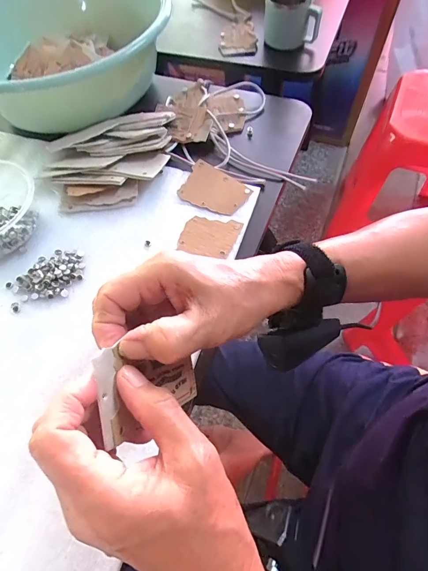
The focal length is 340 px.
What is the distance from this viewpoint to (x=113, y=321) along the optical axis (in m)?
0.21

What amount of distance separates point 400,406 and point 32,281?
15.81 inches

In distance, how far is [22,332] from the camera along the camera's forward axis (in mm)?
311

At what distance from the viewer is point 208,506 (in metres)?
0.16

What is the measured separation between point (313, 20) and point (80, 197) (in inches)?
17.74

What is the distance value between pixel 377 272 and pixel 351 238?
34mm

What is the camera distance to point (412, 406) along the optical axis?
348 mm

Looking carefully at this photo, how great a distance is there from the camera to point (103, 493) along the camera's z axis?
145mm

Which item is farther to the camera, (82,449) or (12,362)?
(12,362)

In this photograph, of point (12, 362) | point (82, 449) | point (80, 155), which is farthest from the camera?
point (80, 155)

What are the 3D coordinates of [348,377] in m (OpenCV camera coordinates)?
(0.186, 0.128, 0.472)

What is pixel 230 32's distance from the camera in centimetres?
56.4

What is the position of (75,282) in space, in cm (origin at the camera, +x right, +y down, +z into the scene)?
(-13.4, -0.3, 32.9)

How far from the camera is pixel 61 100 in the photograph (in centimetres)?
40.3

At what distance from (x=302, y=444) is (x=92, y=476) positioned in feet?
1.25

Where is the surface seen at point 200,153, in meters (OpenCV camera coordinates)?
(-0.018, -0.167, 0.431)

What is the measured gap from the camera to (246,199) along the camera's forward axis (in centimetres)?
37.0

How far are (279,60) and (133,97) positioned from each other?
26.6cm

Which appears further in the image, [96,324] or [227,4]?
[227,4]

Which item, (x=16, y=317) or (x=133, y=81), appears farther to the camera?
(x=133, y=81)

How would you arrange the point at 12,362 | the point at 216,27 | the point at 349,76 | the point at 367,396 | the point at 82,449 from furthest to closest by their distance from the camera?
1. the point at 349,76
2. the point at 216,27
3. the point at 367,396
4. the point at 12,362
5. the point at 82,449

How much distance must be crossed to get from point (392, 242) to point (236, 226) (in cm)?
14.6

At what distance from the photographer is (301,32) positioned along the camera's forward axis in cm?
54.6
